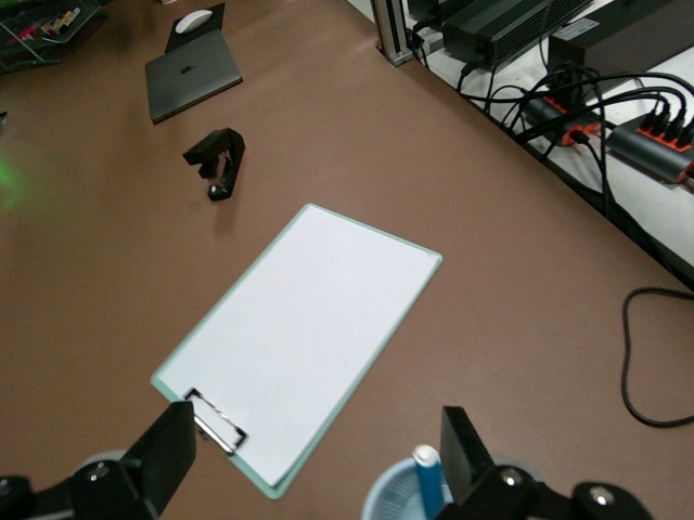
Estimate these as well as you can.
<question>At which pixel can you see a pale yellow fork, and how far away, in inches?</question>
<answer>Not in frame</answer>
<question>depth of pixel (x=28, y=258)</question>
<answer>Approximately 28.3 inches</answer>
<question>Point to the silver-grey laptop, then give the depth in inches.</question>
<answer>(x=193, y=81), 36.7 inches</answer>
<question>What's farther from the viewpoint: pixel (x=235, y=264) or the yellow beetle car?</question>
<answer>Yellow beetle car not found</answer>
